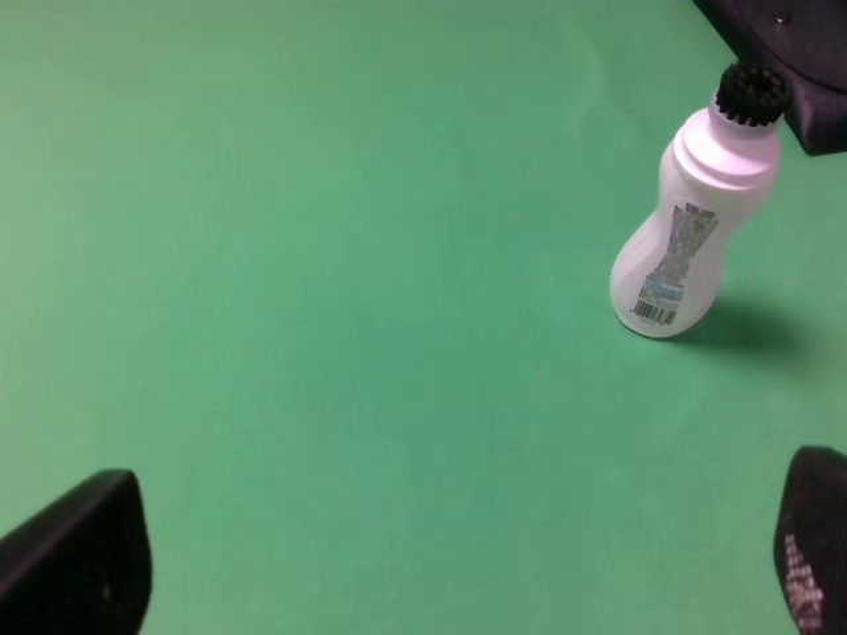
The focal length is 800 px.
Input: Output the position of the bottle relative to the camera: x, y, z in meters, axes x right, y down, z forward.
Output: (0.105, -0.055, 0.285)
